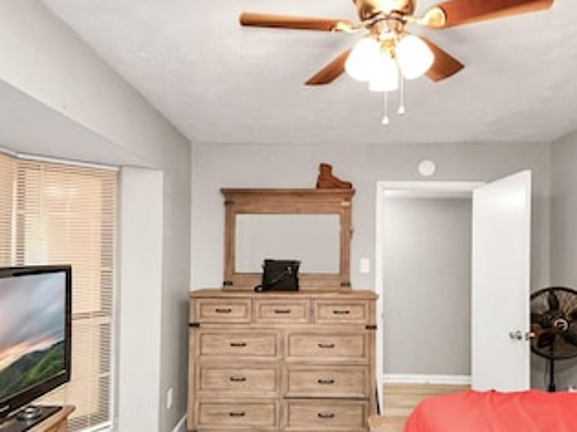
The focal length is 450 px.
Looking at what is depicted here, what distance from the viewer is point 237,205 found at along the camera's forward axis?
3.66m

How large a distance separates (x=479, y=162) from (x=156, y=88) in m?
2.51

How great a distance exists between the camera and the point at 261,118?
3.02 metres

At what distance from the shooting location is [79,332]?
2.72m

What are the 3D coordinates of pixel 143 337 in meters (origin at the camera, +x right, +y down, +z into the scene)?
(-0.95, 0.82, 2.94)

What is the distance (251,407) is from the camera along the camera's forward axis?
3.09 metres

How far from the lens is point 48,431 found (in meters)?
1.86

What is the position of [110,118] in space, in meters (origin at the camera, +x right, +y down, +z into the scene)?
(-0.87, -0.47, 2.29)

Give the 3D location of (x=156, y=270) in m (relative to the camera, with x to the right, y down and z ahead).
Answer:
(-0.86, 0.37, 2.96)

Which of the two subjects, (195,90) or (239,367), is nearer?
(195,90)

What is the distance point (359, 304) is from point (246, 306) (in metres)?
0.81

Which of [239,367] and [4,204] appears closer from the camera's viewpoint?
[4,204]

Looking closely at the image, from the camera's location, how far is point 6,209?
2430 millimetres

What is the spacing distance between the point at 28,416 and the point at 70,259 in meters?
1.02

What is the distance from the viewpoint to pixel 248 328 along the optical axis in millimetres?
3153

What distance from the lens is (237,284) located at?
3.62 meters

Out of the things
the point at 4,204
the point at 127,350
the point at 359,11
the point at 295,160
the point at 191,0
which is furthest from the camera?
the point at 295,160

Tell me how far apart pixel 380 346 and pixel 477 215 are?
4.39 ft

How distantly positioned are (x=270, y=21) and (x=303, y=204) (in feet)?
7.48

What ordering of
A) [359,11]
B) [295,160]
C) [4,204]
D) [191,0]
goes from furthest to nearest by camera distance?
[295,160], [4,204], [191,0], [359,11]

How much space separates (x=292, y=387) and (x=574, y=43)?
2.58 meters

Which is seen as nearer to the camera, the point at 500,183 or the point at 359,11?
the point at 359,11

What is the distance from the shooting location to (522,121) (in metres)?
3.04
